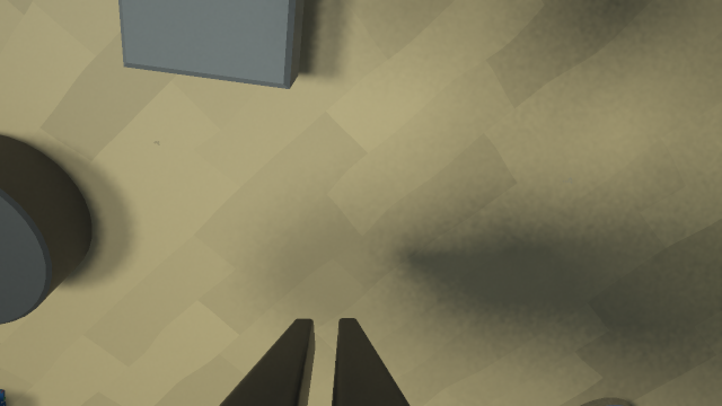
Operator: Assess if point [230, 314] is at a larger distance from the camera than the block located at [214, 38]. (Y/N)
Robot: Y
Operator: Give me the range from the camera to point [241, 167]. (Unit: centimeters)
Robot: 13.7
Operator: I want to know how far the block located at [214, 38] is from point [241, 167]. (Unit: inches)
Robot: 1.7
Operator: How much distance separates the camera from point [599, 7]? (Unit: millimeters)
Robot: 119
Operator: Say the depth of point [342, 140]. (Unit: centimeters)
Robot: 13.4
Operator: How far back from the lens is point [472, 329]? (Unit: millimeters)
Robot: 164
